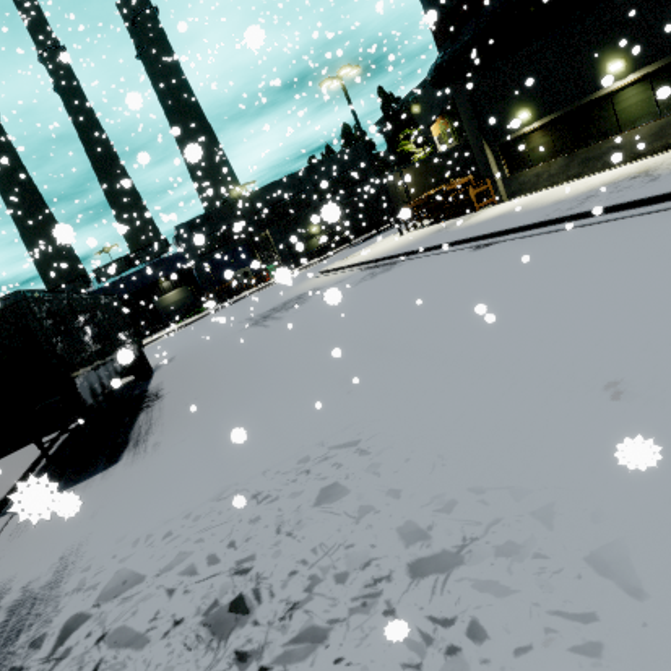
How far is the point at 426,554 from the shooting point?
156 inches

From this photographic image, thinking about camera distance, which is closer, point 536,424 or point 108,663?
point 108,663

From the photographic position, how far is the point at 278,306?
2783 centimetres

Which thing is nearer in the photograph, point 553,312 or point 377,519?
point 377,519

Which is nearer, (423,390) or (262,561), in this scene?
(262,561)

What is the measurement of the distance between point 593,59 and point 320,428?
1840 centimetres

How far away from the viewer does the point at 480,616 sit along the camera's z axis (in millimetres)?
3213

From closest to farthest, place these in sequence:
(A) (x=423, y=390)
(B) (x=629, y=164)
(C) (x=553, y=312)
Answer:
(A) (x=423, y=390) < (C) (x=553, y=312) < (B) (x=629, y=164)

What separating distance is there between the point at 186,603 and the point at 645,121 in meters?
20.9

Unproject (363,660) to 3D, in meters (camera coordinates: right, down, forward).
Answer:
(0.17, 2.06, 3.19)

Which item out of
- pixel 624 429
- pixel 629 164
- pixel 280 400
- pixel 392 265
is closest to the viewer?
pixel 624 429

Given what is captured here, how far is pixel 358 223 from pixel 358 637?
48380 mm

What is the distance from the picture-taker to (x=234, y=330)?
25.7 metres

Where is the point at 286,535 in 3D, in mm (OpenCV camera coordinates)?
(-496, 1991, 4985)

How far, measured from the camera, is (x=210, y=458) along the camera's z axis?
817cm

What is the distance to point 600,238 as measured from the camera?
464 inches

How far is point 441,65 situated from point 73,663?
1012 inches

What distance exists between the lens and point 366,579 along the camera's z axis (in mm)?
3926

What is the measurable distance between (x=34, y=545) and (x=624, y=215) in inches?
531

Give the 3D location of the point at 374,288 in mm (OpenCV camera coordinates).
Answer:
(1249, -1572, 18846)

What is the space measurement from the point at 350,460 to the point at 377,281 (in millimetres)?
14472

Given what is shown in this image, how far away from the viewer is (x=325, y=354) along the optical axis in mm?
11979

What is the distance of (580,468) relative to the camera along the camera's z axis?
14.2 ft
